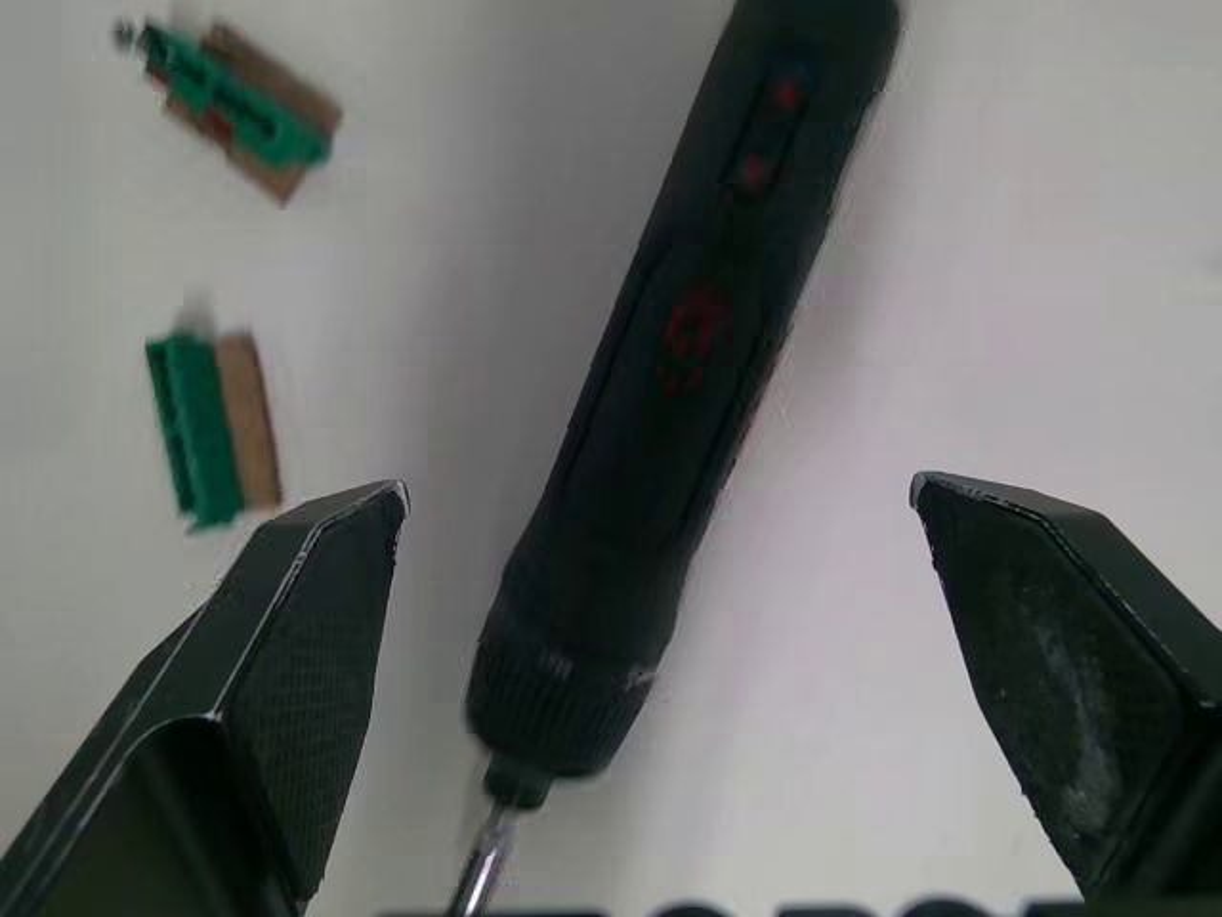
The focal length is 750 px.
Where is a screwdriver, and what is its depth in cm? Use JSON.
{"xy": [579, 625], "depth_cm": 14.2}
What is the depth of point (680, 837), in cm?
16.2
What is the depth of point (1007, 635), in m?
0.081
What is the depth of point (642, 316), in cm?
13.8
